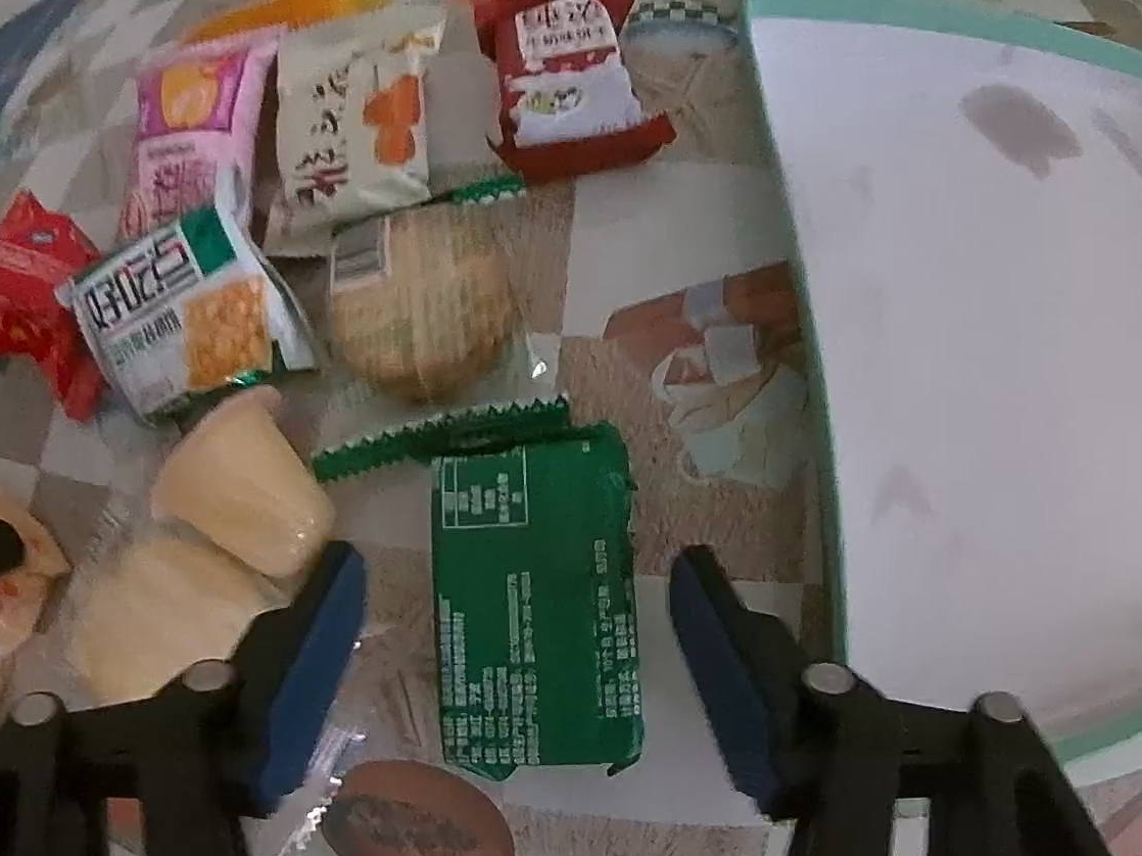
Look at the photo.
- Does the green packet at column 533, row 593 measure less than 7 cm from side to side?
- Yes
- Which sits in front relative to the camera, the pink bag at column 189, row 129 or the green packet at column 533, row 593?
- Weighing the pink bag at column 189, row 129 against the green packet at column 533, row 593 for camera distance, the nearer is the green packet.
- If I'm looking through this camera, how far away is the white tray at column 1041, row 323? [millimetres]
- The white tray at column 1041, row 323 is at a depth of 136 mm.
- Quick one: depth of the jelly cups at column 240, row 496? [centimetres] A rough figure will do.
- The distance between the lens and the jelly cups at column 240, row 496 is 14 cm.
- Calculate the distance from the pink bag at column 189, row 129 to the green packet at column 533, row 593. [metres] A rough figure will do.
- Going straight from the pink bag at column 189, row 129 to the green packet at column 533, row 593 covers 0.18 m.
